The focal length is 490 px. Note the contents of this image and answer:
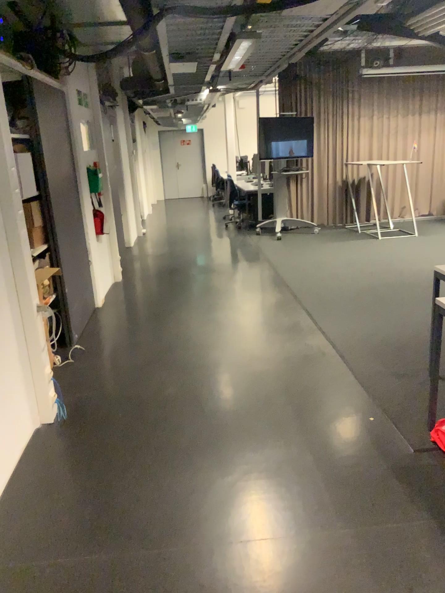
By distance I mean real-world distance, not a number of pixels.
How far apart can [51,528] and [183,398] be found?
116cm

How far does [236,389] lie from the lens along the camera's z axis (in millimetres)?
3170

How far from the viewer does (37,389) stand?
2.77 meters

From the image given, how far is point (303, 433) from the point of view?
2.65m

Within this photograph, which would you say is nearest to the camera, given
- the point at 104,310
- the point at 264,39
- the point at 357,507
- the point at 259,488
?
the point at 357,507

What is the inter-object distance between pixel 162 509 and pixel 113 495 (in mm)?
258

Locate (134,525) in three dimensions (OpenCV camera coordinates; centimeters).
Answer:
(-36, 99, 207)

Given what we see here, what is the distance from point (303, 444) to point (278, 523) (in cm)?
57

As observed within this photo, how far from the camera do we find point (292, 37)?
10.7 ft

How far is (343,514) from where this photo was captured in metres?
2.06

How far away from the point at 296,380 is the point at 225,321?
1.24m

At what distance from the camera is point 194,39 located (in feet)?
9.51

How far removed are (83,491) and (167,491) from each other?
392 mm

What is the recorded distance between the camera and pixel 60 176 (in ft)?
12.9

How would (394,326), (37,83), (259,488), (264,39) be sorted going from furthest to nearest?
1. (394,326)
2. (37,83)
3. (264,39)
4. (259,488)

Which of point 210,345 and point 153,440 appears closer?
point 153,440

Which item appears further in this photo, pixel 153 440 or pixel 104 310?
pixel 104 310

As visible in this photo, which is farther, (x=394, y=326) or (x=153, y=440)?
(x=394, y=326)

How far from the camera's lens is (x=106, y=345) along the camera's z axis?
156 inches

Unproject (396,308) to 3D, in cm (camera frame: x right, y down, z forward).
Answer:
(158, 16, 447)

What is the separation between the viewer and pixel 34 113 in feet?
11.8

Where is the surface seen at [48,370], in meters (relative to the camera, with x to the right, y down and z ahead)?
(-1.01, 0.47, 2.88)

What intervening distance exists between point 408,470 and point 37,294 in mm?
2289
